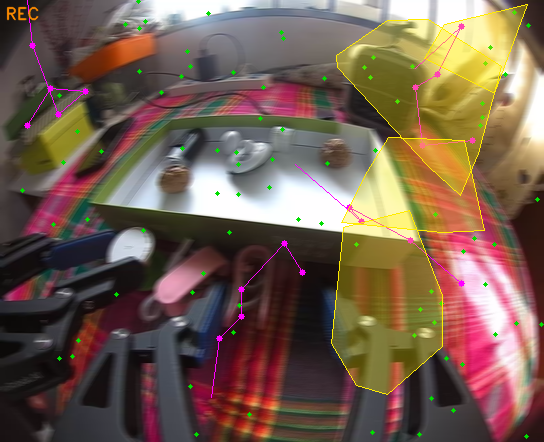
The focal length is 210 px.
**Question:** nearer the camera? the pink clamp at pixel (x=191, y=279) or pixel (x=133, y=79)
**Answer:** the pink clamp at pixel (x=191, y=279)

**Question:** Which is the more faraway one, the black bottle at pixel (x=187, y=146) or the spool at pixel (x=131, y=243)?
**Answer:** the black bottle

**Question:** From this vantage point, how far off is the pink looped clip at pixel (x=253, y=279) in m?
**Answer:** 0.121 meters

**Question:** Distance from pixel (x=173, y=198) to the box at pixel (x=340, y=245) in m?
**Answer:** 0.143 meters

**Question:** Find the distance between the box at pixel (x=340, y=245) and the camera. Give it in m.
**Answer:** 0.112 meters

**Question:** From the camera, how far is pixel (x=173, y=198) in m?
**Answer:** 0.171 meters

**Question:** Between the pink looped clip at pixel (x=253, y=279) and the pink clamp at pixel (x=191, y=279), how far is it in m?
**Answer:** 0.037 meters

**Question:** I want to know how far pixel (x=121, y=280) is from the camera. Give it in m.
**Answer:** 0.083 meters

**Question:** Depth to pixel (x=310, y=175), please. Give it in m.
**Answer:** 0.186 meters

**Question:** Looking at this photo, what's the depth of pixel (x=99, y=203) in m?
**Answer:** 0.121 meters

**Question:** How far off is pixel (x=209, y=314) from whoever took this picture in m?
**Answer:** 0.083 meters

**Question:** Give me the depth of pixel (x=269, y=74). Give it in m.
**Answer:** 0.399 meters

